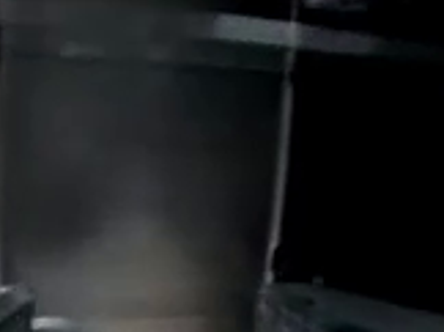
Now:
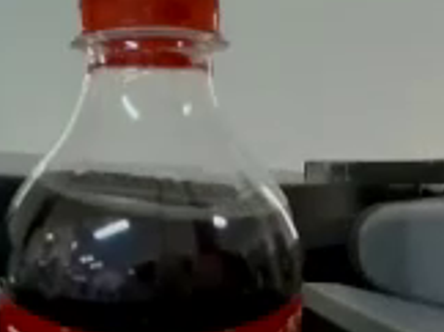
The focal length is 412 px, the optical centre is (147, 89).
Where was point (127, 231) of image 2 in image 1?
moved
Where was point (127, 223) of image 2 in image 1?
moved
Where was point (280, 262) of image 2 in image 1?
on the gripper
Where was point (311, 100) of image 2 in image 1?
out of view
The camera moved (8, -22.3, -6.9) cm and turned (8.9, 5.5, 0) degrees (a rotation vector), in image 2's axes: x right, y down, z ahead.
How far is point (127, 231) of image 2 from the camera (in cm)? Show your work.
Match in image 1: it moved, so can't triangulate
Estimated depth ≈ 7.2 cm
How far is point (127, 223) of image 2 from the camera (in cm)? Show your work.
Match in image 1: it moved, so can't triangulate
Estimated depth ≈ 7.3 cm
